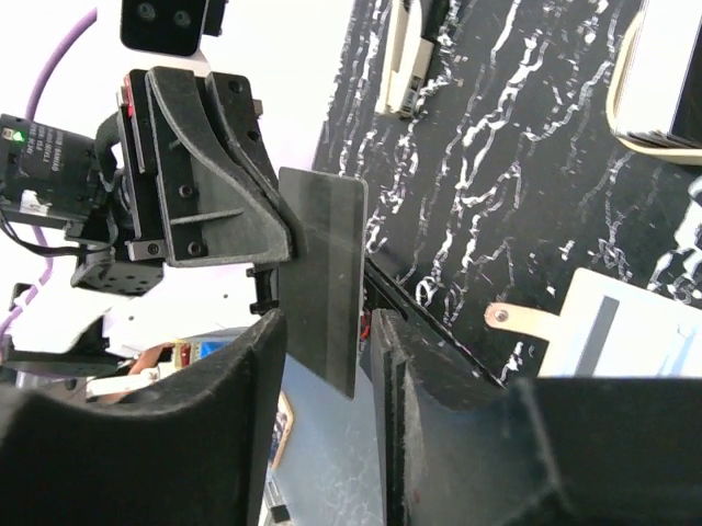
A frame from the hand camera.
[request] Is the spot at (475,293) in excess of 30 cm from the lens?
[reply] yes
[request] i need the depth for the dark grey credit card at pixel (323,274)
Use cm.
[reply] 17.0 cm
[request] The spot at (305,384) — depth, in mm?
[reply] 737 mm
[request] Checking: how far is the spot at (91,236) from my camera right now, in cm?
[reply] 30.0 cm
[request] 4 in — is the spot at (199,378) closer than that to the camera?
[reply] yes
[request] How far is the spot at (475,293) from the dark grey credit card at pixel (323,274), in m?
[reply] 0.276 m
